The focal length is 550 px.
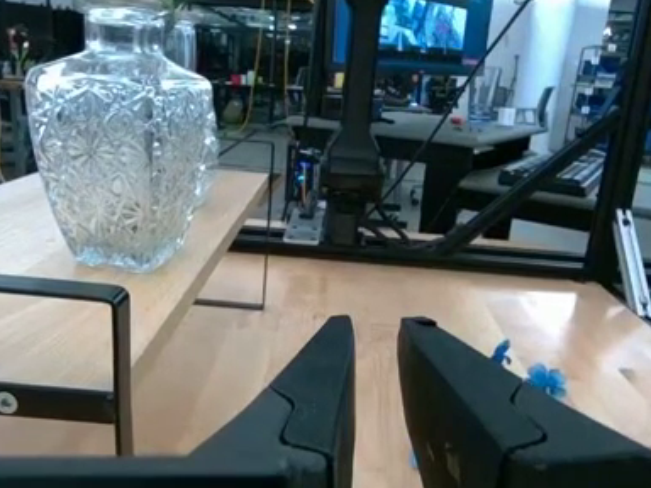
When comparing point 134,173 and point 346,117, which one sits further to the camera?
point 346,117

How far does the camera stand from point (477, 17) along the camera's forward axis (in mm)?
1525

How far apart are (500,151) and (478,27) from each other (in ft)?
1.50

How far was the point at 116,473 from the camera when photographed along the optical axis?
35 mm

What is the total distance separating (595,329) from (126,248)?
550 mm

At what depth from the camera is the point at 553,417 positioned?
0.07 meters

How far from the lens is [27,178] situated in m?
0.44

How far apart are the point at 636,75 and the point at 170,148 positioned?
66.5 centimetres

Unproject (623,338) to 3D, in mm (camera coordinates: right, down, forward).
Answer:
(330, 104, 610)

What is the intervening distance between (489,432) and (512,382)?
1.4cm

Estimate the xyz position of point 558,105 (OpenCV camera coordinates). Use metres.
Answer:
(1.778, -1.056, 4.174)

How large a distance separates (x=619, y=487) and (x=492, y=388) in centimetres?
3.3

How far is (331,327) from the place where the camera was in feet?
0.33

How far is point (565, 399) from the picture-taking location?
1.575 ft

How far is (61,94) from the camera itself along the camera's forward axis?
9.46 inches

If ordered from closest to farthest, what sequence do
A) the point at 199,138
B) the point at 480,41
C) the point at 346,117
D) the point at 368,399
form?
1. the point at 199,138
2. the point at 368,399
3. the point at 346,117
4. the point at 480,41

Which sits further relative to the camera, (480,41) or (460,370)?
(480,41)

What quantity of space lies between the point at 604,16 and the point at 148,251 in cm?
452.1

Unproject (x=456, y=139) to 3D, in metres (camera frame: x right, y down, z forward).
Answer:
(0.269, -0.214, 1.126)

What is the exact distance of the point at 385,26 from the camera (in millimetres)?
1260

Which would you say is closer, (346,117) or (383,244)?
(346,117)

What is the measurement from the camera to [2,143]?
410.9cm

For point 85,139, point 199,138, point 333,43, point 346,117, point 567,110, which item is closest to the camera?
point 85,139
